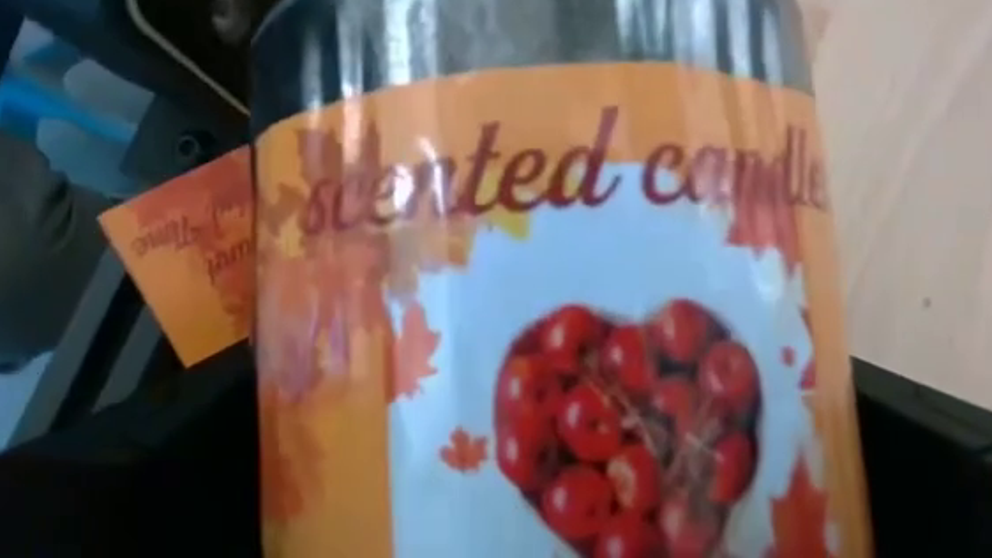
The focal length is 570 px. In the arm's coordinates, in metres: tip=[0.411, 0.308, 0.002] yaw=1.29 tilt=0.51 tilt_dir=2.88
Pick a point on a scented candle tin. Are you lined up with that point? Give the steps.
Scented candle tin: at (548, 258)
Going straight down, the gripper lands at: (529, 333)
Error right in the picture: about -0.002 m
Error up in the picture: about 0.009 m
Picture right, in the arm's axes = (cos(yaw), sin(yaw)) = (cos(1.29), sin(1.29)) = (0.277, 0.961)
Picture up, in the arm's axes = (-sin(yaw), cos(yaw)) = (-0.961, 0.277)
Move = error right * picture right + error up * picture up = -0.002 * (0.277, 0.961) + 0.009 * (-0.961, 0.277) = (-0.009, 0.001) m
Goal = tip + move = (0.411, 0.308) + (-0.009, 0.001) = (0.402, 0.309) m
Distance to move = sqrt((-0.009)^2 + 0.001^2) = 0.009 m
Lined up (within 0.02 m)? 0.009 < 0.02, so yes
